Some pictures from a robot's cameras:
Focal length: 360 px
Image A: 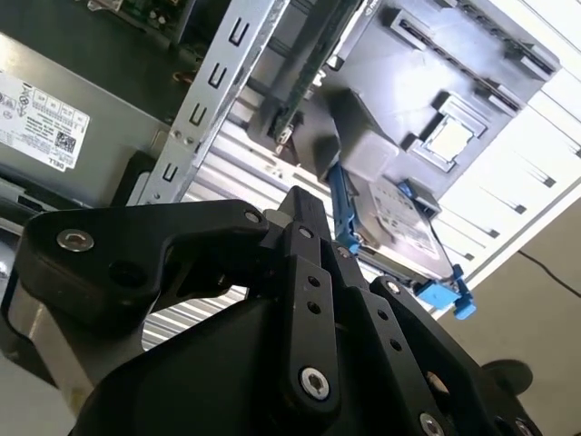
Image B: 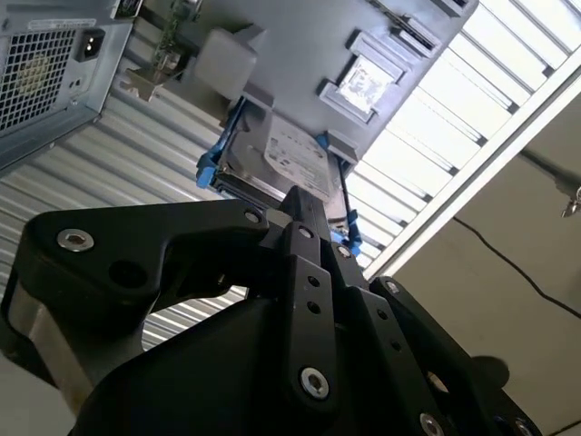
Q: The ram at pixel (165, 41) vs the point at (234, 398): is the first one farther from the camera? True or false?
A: True.
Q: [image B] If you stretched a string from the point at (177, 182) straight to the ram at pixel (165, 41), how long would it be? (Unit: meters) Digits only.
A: 0.167
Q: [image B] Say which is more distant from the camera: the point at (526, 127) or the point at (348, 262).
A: point at (526, 127)
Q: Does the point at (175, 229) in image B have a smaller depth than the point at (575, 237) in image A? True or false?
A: True.
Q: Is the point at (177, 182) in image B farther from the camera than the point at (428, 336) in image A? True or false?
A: True.
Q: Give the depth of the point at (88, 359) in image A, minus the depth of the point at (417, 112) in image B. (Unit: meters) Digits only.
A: -0.286
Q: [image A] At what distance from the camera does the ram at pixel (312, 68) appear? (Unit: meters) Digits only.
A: 0.264
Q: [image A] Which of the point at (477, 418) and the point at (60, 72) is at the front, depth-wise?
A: point at (477, 418)
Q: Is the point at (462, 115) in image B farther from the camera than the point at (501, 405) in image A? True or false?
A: True.
